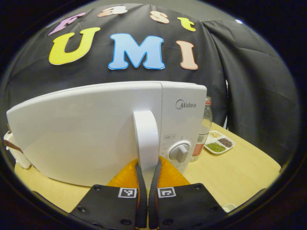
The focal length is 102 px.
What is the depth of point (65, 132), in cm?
9.9
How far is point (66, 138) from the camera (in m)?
0.101
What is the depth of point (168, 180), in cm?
8.0
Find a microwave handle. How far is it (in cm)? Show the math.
Location: (145, 137)
Edge pixels: (137, 143), (159, 140)
Span in the image = sqrt((159 - 137)^2 + (143 - 140)^2) = 22 px
Physical span: about 2.2 cm
Depth = focal length * physical span / span in the image = 102 * 2.2 / 22 = 10.2 cm
